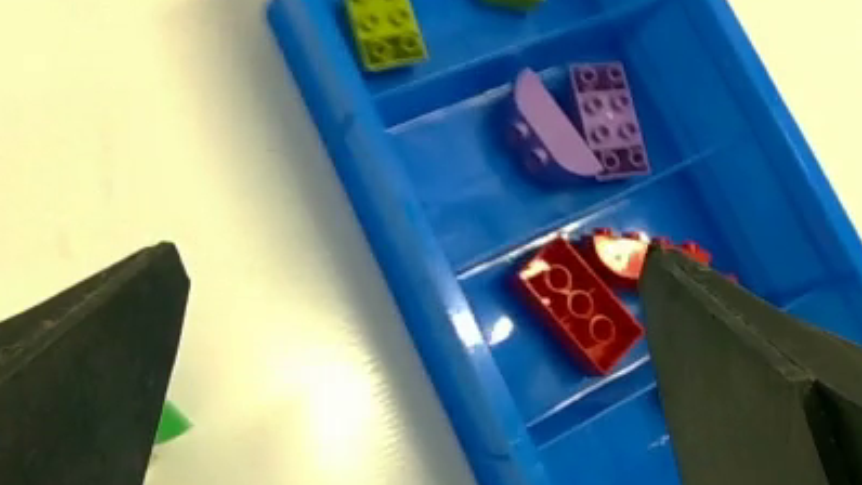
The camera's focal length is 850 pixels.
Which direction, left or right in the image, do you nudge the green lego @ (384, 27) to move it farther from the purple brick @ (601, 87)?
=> left
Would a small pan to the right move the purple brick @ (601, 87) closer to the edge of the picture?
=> no
